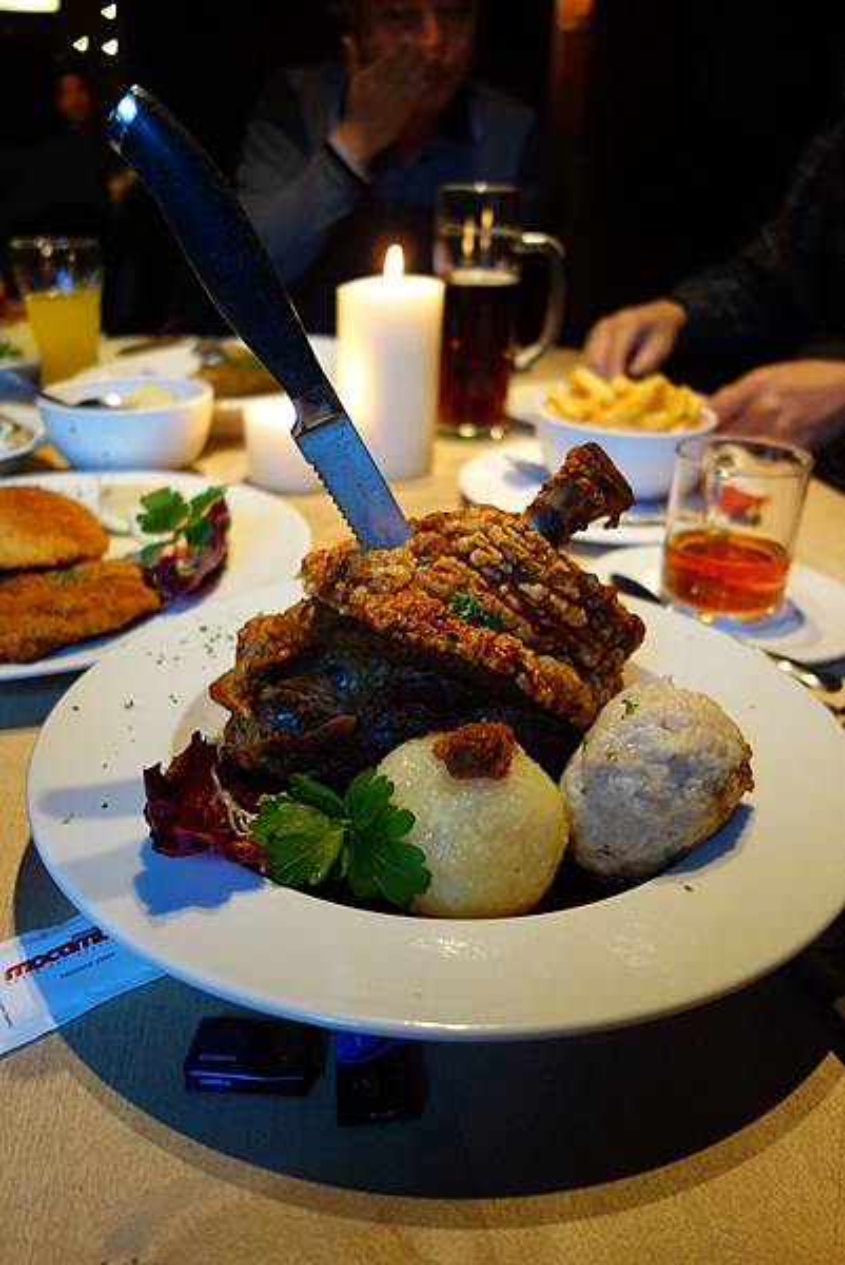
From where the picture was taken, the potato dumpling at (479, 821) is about 0.448 metres away.
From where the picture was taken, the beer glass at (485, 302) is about 0.874 metres away.
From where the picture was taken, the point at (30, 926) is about 0.474 metres away.
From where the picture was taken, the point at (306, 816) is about 0.459 metres away.
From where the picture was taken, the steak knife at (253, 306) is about 0.469 metres away.
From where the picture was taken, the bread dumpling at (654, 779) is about 0.455 metres away.
